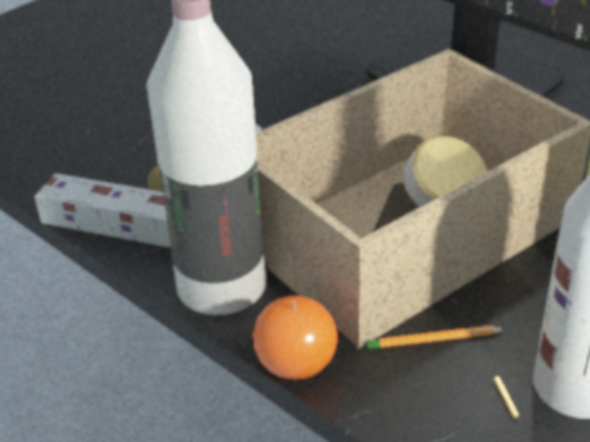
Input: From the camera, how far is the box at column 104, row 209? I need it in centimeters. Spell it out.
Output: Ninety-seven centimetres.
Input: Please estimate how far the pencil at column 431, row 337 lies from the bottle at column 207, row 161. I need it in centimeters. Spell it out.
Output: Twenty-six centimetres.
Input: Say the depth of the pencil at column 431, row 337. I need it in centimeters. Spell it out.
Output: Eighty-five centimetres.
